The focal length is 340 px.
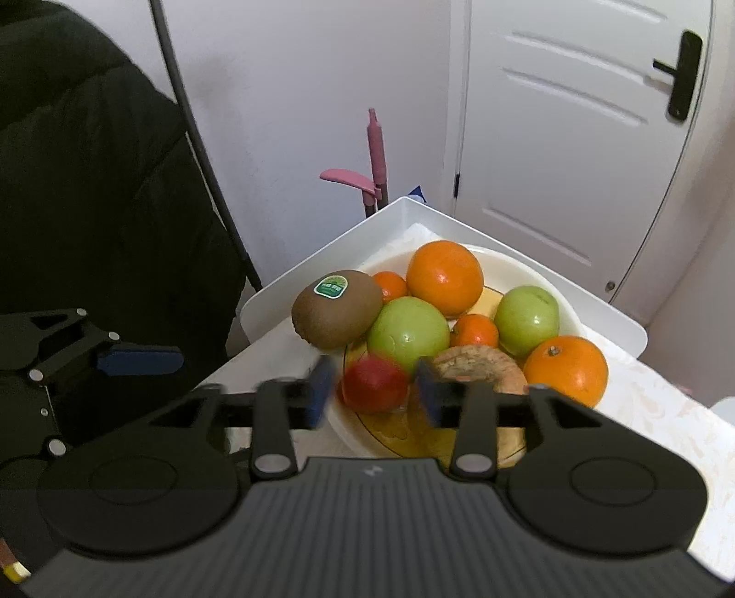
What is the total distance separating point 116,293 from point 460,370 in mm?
401

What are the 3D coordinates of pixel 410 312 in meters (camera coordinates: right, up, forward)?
(0.024, -0.019, 0.214)

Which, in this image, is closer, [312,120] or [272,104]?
[272,104]

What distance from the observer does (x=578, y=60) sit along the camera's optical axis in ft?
2.324

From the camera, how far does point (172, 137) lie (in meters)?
0.433

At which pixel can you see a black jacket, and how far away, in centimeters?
[92, 184], 29.3 centimeters

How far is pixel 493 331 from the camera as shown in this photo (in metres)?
0.221

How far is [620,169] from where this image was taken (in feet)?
2.668

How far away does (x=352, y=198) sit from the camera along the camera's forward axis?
1010 millimetres

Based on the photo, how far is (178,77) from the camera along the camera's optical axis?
317 millimetres

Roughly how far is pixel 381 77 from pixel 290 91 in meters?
0.304

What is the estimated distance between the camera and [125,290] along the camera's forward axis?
1.171ft

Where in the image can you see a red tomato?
(374, 384)

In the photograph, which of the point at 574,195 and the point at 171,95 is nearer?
the point at 171,95

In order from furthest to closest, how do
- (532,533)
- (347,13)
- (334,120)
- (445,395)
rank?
(334,120), (347,13), (445,395), (532,533)

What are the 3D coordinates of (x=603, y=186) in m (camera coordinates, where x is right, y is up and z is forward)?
(0.746, 0.308, 0.890)

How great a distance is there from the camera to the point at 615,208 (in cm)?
89.5

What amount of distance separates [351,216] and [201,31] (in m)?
0.709

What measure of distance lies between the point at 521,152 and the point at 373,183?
2.640 ft
